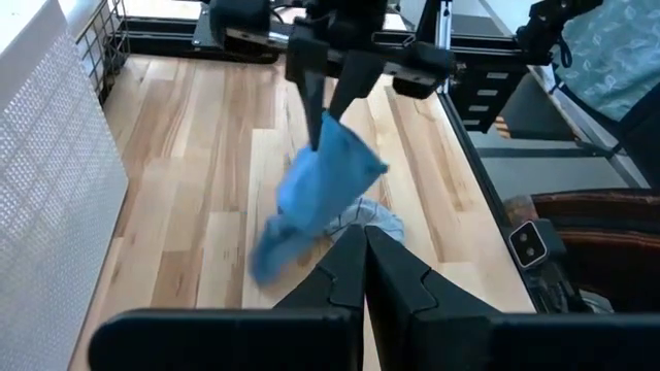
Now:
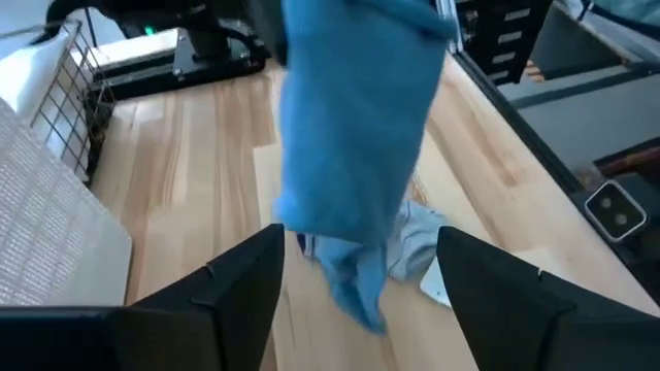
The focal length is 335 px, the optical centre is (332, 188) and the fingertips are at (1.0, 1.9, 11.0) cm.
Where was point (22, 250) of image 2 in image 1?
[60, 161]
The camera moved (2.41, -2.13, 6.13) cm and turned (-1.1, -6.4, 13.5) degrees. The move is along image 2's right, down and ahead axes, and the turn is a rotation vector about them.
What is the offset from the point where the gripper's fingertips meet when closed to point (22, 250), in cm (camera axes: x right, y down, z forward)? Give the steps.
Same point in image 1: (60, 161)
Lens distortion: small
Without the rotation = (60, 161) rotated by (1.1, 6.4, -13.5) degrees = (117, 212)
Shift in x = 117 - 22 = 95 px
Pixels from centre = 117 - 332 = -215 px
Depth = (focal length * move right - pixels from centre * move ahead) / shift = (335 * 2.41 - (-215) * 6.13) / 95 = (807.35 - (-1317.95)) / 95 = 2125.3 / 95 = 22.4 cm
Right of the camera: about -21.0 cm
Down from the camera: about 4.3 cm
From the fingertips = (right, down, depth) - fingertips = (-21.0, 4.3, 22.4) - (1.0, 1.9, 11.0) = (-22.0, 2.4, 11.4) cm
Between the fingers? no
